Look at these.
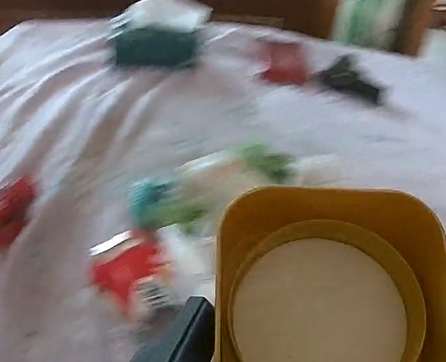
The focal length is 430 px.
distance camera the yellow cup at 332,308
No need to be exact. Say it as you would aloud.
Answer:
One hundred seventeen millimetres.
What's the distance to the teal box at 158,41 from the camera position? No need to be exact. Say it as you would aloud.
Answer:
Six hundred forty-four millimetres.
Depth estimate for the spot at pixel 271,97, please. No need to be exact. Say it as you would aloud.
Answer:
Six hundred twenty-three millimetres.
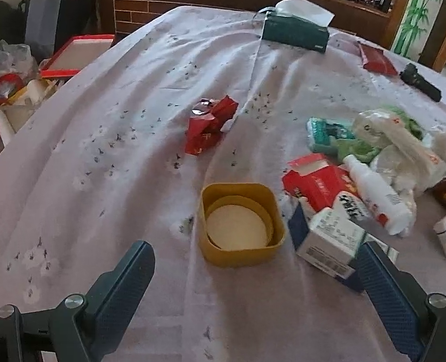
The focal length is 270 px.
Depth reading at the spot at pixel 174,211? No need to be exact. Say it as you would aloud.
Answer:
Two hundred forty-seven millimetres.
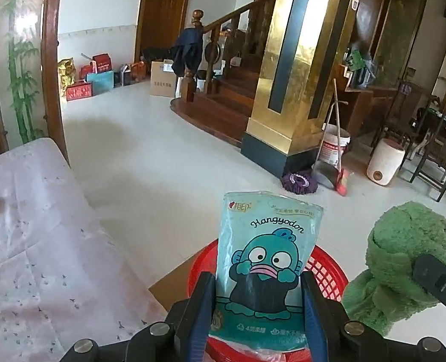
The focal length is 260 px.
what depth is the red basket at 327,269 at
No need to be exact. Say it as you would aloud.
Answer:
Three hundred thirty-five millimetres.
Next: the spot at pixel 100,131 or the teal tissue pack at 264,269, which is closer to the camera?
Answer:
The teal tissue pack at 264,269.
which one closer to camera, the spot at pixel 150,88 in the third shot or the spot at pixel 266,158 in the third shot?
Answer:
The spot at pixel 266,158 in the third shot.
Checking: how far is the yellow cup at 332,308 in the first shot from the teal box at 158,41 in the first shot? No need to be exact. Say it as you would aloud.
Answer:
Five hundred ninety-nine millimetres.
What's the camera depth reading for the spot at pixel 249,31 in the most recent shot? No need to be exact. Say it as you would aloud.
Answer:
Three thousand twenty-eight millimetres.
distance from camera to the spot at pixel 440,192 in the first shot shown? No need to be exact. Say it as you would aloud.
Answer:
Four hundred seventy-four millimetres.
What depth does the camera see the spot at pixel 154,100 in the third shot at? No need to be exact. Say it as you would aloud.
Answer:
Three thousand three hundred forty-six millimetres.
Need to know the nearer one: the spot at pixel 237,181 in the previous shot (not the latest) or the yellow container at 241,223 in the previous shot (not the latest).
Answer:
The yellow container at 241,223 in the previous shot (not the latest).
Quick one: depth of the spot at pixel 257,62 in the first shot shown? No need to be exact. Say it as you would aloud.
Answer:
Seven hundred fifteen millimetres.
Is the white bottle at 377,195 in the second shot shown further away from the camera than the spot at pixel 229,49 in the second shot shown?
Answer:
No.
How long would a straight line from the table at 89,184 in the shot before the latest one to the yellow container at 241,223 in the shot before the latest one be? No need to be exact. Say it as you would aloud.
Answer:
One hundred fifty-eight millimetres.
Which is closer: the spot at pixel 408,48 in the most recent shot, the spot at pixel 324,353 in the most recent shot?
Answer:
The spot at pixel 324,353 in the most recent shot.
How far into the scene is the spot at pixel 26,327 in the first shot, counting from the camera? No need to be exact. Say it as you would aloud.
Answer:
Three hundred seven millimetres.
